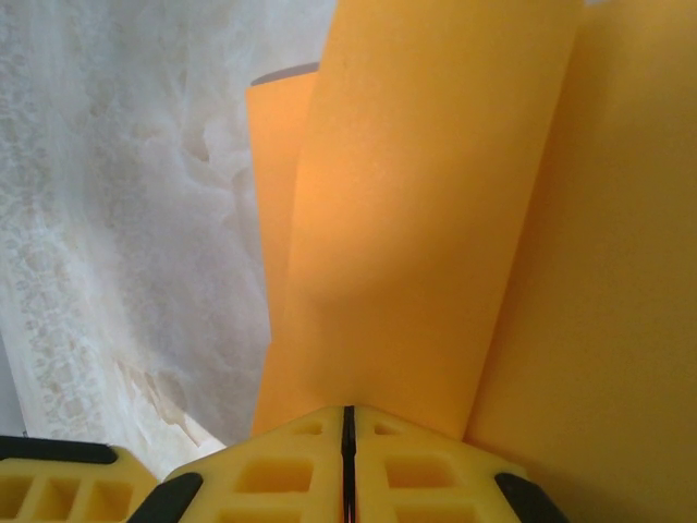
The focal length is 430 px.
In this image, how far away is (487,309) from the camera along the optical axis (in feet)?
0.224

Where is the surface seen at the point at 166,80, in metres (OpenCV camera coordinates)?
(-0.052, -0.053, 0.121)

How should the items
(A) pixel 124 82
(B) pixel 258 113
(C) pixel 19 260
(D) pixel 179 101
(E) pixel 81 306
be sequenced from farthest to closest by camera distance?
(C) pixel 19 260 → (E) pixel 81 306 → (A) pixel 124 82 → (D) pixel 179 101 → (B) pixel 258 113

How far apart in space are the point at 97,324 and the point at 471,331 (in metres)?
0.218

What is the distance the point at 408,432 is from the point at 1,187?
1.296 ft

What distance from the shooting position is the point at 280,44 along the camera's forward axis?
0.087 metres

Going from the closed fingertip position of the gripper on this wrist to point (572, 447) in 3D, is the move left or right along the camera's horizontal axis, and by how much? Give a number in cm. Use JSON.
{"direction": "right", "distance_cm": 3.3}

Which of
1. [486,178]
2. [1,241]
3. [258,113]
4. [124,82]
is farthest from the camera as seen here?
[1,241]

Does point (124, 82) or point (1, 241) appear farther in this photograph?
point (1, 241)

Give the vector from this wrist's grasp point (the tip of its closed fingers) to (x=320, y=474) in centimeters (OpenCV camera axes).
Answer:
(-0.5, -0.4, -2.9)

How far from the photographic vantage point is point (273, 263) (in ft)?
0.339

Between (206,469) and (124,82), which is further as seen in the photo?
(124,82)

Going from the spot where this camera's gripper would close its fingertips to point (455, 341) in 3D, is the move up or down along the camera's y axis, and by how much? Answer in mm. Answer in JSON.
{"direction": "up", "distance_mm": 22}

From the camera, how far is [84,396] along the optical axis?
28.7 centimetres

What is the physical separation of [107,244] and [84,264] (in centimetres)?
4.5

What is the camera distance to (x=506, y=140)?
6.0cm

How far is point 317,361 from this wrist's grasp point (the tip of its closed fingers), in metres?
0.016

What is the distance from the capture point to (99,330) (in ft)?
0.736

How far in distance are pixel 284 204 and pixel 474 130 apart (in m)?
0.048

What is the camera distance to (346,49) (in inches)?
2.81

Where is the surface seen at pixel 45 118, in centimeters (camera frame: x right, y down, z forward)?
(-15.2, -7.4, 21.2)

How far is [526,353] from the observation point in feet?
0.215

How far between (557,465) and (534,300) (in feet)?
0.086

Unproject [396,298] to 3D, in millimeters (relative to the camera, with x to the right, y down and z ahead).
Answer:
(9, 6, 79)

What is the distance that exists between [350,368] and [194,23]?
0.092m

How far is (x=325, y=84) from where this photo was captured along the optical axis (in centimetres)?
7.6

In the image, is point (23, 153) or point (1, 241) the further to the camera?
point (1, 241)
